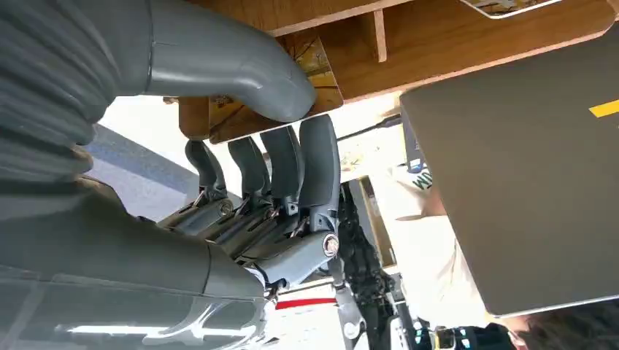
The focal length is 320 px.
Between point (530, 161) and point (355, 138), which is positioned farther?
point (355, 138)

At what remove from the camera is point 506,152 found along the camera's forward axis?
0.944ft

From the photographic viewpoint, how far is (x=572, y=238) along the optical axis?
0.223 m

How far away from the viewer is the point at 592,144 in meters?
0.262

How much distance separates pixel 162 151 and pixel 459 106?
13.25 inches

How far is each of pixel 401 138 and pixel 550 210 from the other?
209 mm

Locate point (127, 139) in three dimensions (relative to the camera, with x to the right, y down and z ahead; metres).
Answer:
(-0.190, -0.039, 0.327)

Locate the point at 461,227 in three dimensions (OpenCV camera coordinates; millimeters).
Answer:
(125, 42, 259)

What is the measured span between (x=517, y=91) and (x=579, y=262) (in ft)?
0.623

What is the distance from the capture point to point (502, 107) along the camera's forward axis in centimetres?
32.2

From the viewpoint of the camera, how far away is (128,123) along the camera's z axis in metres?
0.306

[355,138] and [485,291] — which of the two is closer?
[485,291]

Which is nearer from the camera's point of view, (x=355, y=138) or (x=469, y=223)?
(x=469, y=223)

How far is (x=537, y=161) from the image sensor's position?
270 millimetres

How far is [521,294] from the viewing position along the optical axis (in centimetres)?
21.4

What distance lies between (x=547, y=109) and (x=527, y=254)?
15.7cm

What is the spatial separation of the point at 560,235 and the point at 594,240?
0.060 feet

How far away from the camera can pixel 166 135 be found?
0.334 metres

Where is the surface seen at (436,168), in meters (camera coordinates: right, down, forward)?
(0.122, -0.009, 0.305)

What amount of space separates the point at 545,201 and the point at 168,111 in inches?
13.18

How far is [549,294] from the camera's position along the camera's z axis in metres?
0.208
